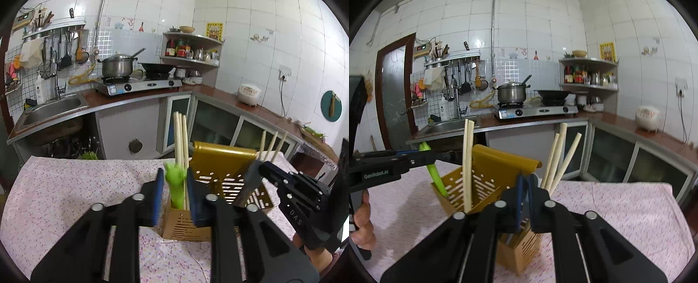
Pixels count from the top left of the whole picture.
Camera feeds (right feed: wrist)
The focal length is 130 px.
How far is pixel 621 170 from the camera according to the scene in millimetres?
869

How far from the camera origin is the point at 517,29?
1.127m

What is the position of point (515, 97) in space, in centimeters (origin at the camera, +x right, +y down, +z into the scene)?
(-6.5, -36.1, 103.3)

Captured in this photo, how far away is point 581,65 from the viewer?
136.0 centimetres

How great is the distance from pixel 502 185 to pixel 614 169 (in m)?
1.130

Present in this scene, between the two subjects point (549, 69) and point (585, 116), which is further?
point (549, 69)

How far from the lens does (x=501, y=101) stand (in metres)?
1.068

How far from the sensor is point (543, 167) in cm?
124.1

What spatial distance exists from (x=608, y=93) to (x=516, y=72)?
1156 millimetres

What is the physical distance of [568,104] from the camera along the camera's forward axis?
1.200 metres

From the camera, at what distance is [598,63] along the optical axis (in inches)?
47.37

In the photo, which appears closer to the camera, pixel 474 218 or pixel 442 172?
pixel 474 218

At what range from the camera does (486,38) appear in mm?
1070

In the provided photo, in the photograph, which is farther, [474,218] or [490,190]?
[490,190]

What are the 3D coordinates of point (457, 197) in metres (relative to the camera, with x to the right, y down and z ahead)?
(-0.114, 0.093, 0.195)

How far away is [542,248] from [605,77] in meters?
1.667

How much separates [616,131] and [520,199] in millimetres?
1062
